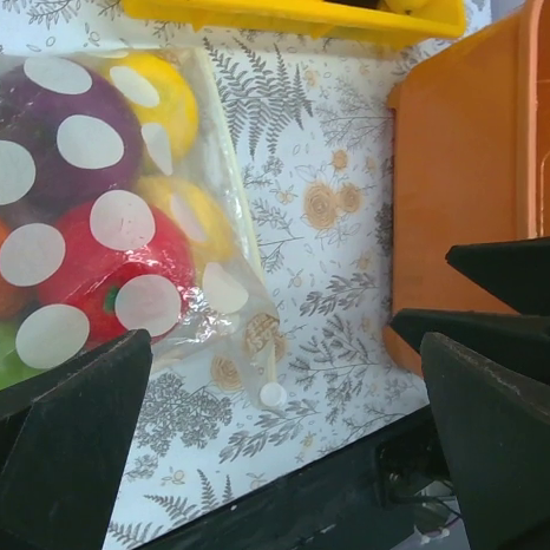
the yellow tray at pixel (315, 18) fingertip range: 32.0 centimetres
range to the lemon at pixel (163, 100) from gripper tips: 18.7 centimetres
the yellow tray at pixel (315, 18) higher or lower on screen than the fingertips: higher
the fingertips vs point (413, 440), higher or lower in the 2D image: higher
